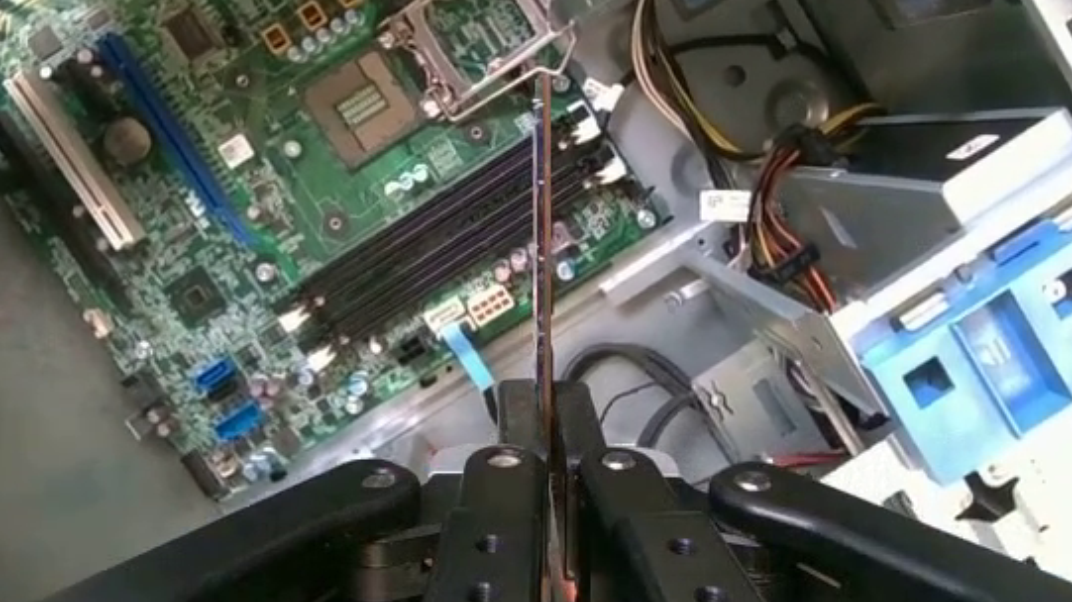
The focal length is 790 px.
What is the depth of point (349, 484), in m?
0.11
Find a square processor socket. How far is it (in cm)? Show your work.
Pixel: (361, 109)
Edges: (336, 70), (388, 147)
Size in pixels = √((388 − 336)² + (147 − 70)²) = 93 px
Physical size ≈ 4.1 cm
Depth = focal length × physical size ÷ size in pixels = 790 × 4.1 ÷ 93 = 34.8 cm
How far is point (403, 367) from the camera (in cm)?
35.6
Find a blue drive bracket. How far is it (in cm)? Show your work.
Pixel: (1005, 359)
Edges: (973, 267), (1071, 401)
Size in pixels = √((1071 − 973)² + (401 − 267)²) = 166 px
Physical size ≈ 4.3 cm
Depth = focal length × physical size ÷ size in pixels = 790 × 4.3 ÷ 166 = 20.5 cm
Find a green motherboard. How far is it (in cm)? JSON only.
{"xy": [234, 92], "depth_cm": 34.5}
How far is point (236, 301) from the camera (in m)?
0.35
